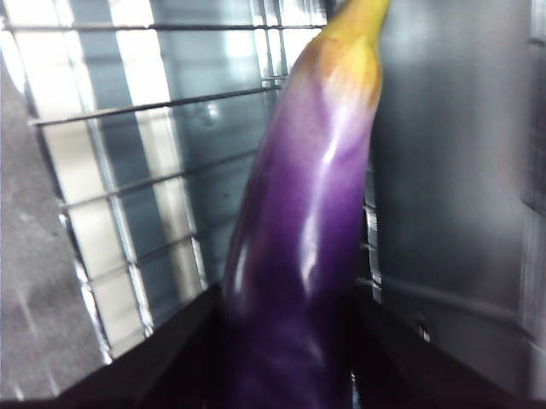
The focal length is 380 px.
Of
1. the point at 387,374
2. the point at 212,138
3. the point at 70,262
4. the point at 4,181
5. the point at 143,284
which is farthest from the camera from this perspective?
the point at 212,138

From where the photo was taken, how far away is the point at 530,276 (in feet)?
0.663

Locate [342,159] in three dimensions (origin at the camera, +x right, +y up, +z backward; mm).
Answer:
(14, 10, -88)

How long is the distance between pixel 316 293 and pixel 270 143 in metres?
0.037

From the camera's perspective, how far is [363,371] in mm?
97

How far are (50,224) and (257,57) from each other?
15.5 centimetres

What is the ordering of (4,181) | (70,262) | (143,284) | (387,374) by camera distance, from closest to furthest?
(387,374)
(4,181)
(70,262)
(143,284)

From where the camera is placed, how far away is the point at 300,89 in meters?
0.091

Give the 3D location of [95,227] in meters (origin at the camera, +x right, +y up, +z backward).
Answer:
(-0.089, -0.012, -0.187)

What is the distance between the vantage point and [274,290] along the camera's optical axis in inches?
3.36

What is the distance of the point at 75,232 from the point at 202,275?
0.081 m

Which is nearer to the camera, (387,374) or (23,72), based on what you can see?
(387,374)

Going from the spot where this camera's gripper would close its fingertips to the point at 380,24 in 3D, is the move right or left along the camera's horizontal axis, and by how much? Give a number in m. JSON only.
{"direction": "right", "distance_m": 0.025}

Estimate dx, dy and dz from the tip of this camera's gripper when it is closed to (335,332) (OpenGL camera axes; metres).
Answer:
(0.012, 0.000, 0.035)

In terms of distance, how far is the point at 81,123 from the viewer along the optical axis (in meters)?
0.177

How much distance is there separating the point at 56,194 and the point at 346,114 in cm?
14.3

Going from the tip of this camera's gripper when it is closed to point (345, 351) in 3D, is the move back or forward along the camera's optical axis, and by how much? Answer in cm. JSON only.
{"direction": "back", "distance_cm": 2.9}

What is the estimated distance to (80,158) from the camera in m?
0.178

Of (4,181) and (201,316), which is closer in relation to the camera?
(201,316)

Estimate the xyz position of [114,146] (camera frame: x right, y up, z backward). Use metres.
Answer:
(-0.081, 0.028, -0.189)

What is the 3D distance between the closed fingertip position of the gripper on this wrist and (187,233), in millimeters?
118

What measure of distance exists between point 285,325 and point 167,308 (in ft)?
0.513

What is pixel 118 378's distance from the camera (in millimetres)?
72

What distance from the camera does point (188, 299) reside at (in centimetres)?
23.2

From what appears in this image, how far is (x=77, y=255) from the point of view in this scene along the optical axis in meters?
0.181

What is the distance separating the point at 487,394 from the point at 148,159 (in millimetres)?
181

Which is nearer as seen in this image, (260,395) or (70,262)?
(260,395)
